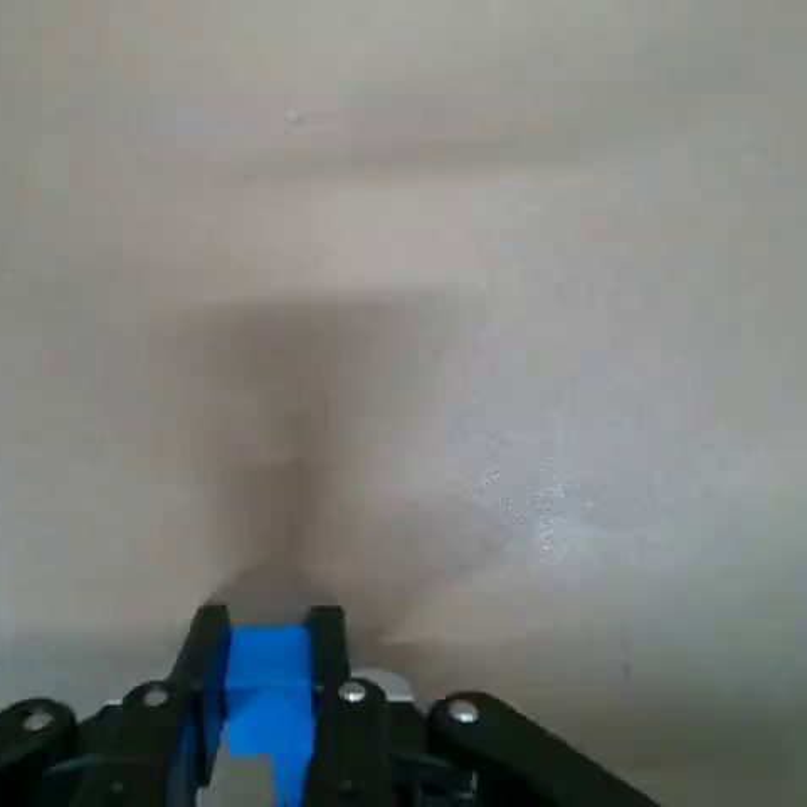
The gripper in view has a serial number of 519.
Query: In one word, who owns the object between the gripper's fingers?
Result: Unknown
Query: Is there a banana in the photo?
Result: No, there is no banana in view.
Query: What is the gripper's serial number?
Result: It is 519.
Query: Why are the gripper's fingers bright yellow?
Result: They're black, not yellow.
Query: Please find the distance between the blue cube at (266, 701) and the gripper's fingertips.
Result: ~1.0 inches.
